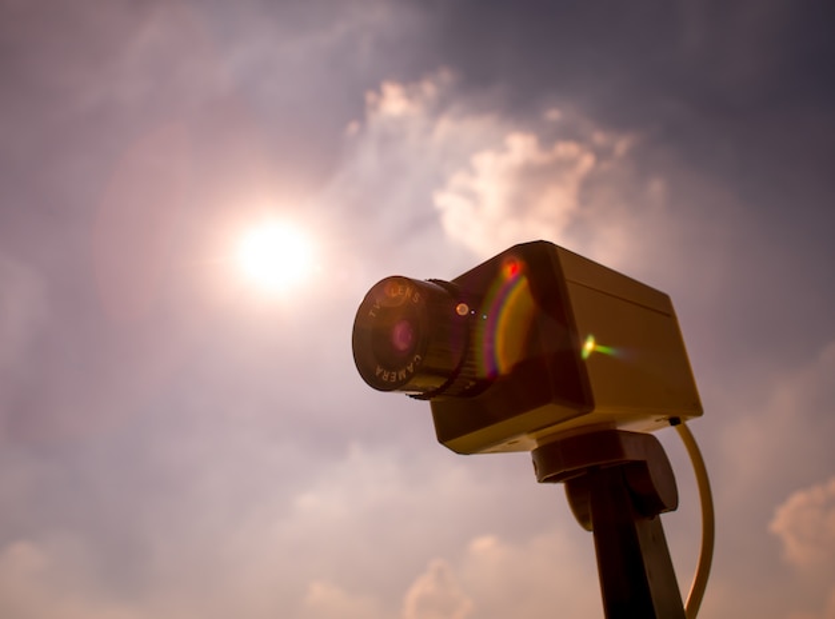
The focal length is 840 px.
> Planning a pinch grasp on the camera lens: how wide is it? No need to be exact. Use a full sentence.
The physical width of the camera lens comes out to 42 millimetres.
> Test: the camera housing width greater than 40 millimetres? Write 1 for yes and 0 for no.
1
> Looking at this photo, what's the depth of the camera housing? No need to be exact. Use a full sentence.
The camera housing appears at a camera distance of 299 millimetres.
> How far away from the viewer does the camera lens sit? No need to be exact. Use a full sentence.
The camera lens has a depth from the camera of 300 millimetres.
